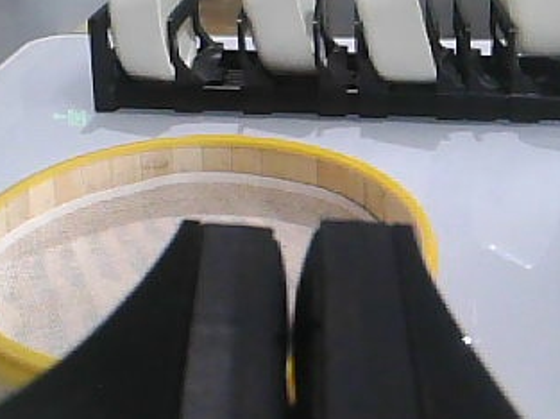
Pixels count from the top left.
Question: Give me the range from the camera to the point at (532, 169). In centimetres, please. Leave out the unit.
Answer: 62.1

Question: How far back from the lens is the point at (539, 226)? In centimetres, please. Leave out the unit.
Answer: 54.9

Question: how far away is the point at (441, 353) from the camera in this shot
In centimetres, please. Leave out the unit.
Answer: 9.0

Question: What distance separates the point at (185, 398) from the camera? In centimetres, please. Leave out the unit.
Answer: 8.1

Question: What's the z-distance of the point at (315, 292) from the camera? In centimetres, please. Leave out the unit.
Answer: 10.1

Question: distance camera the point at (6, 380)
In centimetres, please. Leave out the unit.
Answer: 33.8

